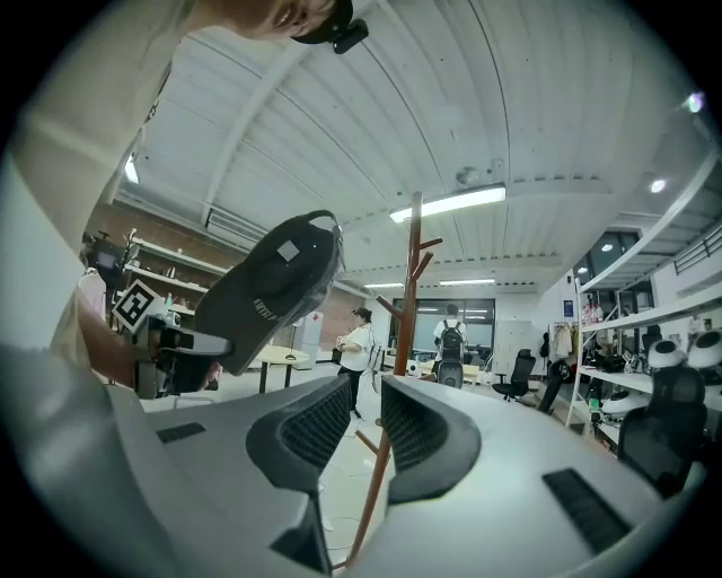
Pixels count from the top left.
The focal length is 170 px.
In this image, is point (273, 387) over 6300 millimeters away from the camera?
nope

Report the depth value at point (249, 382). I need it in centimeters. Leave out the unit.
260.1

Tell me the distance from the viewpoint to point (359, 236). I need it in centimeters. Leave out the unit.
302.8

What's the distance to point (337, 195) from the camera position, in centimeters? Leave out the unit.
206.6

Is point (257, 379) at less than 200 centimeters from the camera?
nope

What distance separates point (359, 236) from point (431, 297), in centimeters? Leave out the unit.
349.5

